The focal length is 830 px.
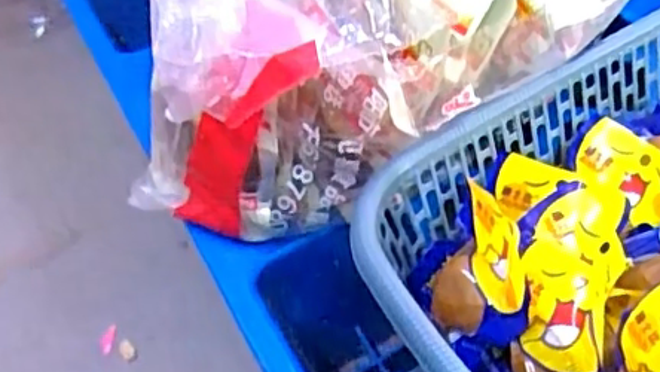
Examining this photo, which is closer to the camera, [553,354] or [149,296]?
[553,354]

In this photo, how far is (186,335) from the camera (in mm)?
667

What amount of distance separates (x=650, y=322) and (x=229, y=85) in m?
0.239

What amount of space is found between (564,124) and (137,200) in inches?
11.24

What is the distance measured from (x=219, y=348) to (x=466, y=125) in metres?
0.295

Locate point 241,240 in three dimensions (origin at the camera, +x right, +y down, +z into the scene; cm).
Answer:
(-5.4, 3.4, 54.6)

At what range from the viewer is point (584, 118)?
0.493m

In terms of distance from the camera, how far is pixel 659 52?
1.612 ft

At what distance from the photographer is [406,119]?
444mm

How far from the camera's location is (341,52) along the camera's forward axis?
41.1 cm

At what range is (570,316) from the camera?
371 mm

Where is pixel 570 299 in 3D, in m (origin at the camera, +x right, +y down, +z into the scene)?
(0.111, 0.053, 0.373)

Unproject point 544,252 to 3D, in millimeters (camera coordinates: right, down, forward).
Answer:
(103, 32, 387)

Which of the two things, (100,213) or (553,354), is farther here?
(100,213)

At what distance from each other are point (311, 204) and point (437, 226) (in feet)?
0.263

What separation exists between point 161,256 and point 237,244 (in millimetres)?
172

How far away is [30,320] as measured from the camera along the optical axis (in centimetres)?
71.7

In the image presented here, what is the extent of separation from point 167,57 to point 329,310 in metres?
0.232

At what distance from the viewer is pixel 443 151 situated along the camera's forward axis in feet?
1.481

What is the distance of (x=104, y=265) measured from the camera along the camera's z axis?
70.6 centimetres
